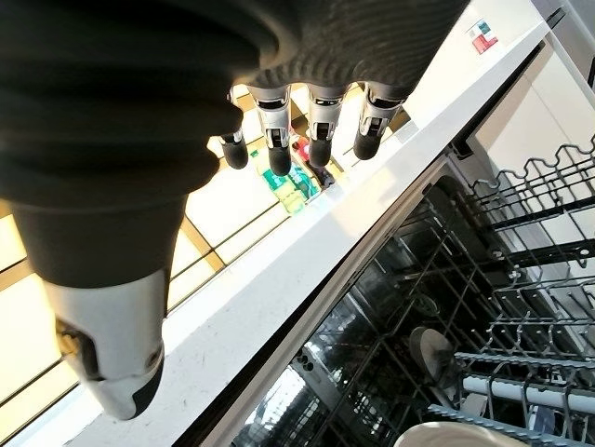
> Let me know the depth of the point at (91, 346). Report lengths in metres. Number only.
0.066
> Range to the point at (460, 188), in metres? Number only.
0.507
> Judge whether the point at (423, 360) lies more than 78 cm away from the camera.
No
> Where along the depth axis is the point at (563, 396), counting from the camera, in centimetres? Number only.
26.3
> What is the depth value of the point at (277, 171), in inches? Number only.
7.8
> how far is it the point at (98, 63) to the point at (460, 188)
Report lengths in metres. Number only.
0.575
